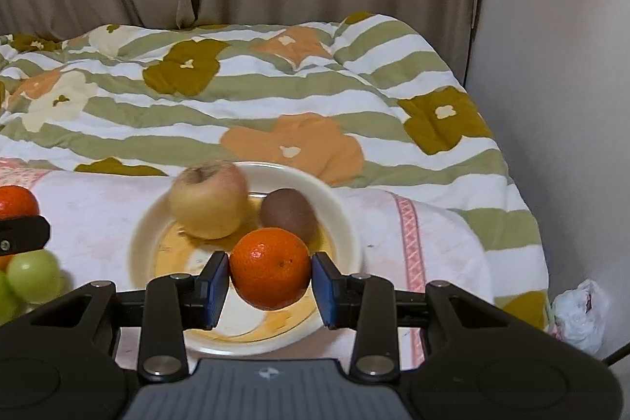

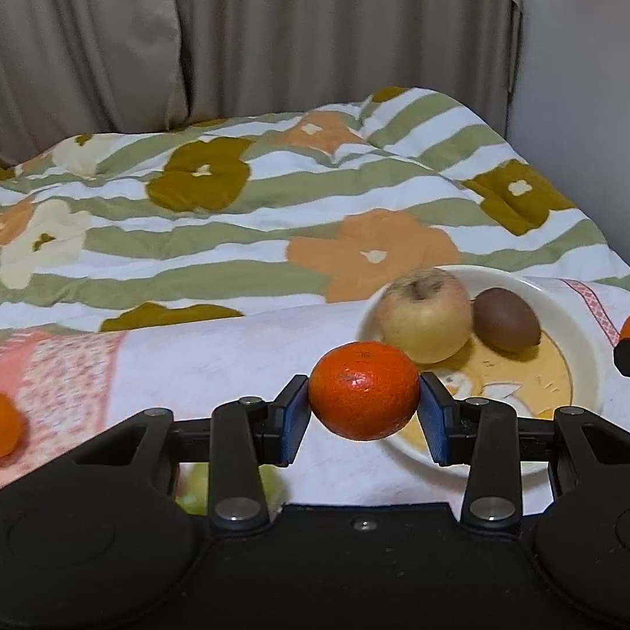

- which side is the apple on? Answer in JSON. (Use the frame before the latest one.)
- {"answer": "left"}
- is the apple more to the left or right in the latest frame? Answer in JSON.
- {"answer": "right"}
